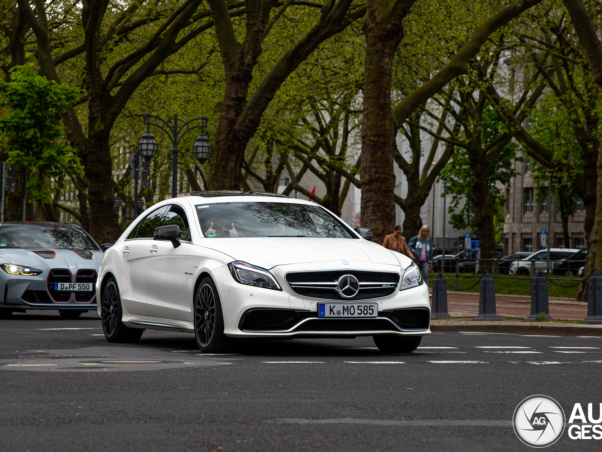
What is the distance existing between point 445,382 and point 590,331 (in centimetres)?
905

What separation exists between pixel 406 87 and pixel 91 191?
43.3 feet

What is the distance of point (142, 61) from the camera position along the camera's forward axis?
36.2 meters

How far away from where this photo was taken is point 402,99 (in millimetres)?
40119

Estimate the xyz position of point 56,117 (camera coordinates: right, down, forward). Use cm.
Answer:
(-688, -303, 2653)

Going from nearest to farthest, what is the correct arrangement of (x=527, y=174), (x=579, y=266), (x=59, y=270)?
(x=59, y=270), (x=579, y=266), (x=527, y=174)

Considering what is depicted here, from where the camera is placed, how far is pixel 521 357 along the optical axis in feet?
30.1

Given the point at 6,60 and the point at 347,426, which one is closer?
the point at 347,426

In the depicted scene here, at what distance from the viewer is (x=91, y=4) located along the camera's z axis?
25.5 m

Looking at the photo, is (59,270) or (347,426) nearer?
(347,426)

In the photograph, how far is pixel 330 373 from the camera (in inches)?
284

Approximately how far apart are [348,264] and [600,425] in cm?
364

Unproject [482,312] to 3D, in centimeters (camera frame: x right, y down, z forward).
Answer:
(341, 162, 1790)

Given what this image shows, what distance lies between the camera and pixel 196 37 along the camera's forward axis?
33.0 m

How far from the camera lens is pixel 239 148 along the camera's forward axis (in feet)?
73.5

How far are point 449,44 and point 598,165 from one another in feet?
33.1

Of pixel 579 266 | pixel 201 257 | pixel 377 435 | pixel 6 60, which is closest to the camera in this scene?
pixel 377 435

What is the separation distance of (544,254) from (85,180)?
27337 mm

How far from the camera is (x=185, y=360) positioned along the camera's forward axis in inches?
323

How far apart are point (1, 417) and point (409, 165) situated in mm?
37597

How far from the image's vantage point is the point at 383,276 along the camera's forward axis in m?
8.70

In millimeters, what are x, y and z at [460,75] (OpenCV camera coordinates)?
(5417, -5089, 32296)

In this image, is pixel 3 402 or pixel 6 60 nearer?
pixel 3 402
